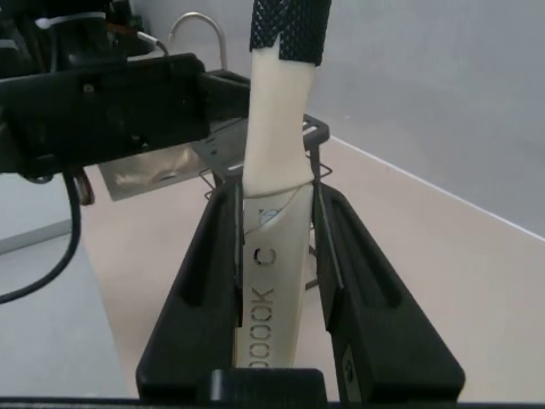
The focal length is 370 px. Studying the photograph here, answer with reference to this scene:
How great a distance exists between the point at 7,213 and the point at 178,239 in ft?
5.02

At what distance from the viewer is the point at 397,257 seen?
538mm

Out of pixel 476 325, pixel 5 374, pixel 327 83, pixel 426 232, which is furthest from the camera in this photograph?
pixel 5 374

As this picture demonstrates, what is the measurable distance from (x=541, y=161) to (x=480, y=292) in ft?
0.64

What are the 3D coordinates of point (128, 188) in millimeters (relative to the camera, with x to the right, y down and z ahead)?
(-288, -33, 727)

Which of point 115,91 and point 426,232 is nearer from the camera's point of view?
point 115,91

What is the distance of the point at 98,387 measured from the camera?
1.17 metres

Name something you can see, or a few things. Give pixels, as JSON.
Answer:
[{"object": "knife", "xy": [274, 136]}]

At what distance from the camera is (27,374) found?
1.23 metres

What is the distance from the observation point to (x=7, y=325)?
1.42m

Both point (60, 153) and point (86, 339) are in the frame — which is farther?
point (86, 339)

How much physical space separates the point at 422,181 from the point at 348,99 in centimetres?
22.6

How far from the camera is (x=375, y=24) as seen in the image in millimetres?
660

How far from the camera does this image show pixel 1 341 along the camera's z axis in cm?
135.1

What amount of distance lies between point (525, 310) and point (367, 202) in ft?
0.89

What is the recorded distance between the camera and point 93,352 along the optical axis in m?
1.28

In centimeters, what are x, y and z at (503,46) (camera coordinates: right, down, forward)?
(30.2, -20.8, 50.5)

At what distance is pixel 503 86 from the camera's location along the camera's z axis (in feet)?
1.72
